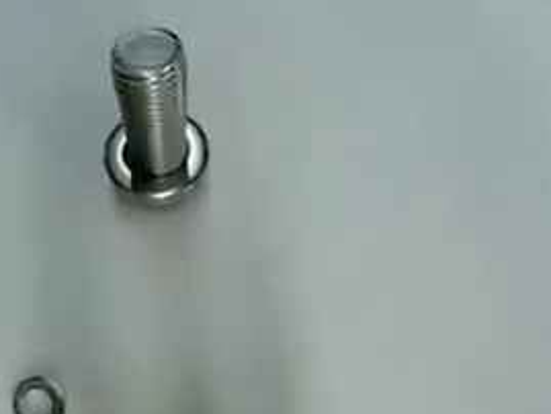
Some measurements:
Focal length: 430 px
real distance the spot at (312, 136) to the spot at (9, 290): 13.5 cm.
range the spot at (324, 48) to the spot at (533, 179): 12.6 cm.
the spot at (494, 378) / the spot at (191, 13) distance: 21.7 cm.
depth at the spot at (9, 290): 13.4 cm.
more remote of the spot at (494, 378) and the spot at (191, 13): The spot at (191, 13).
